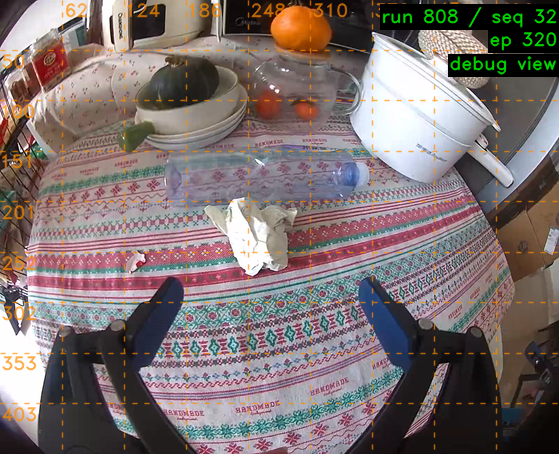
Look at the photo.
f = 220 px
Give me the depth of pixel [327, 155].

0.222 m

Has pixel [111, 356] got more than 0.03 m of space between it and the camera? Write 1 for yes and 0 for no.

1

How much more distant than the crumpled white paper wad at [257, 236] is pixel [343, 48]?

0.128 m

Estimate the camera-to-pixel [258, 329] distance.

0.181 m

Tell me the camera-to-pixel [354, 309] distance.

0.200 m

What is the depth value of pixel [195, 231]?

0.220 m

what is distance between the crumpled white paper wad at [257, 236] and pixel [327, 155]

0.120 m

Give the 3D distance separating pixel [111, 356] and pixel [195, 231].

0.180 m

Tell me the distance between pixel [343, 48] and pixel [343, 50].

0.015 m

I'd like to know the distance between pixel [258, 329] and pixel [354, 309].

0.103 m

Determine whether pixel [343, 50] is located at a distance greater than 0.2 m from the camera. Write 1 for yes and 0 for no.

1

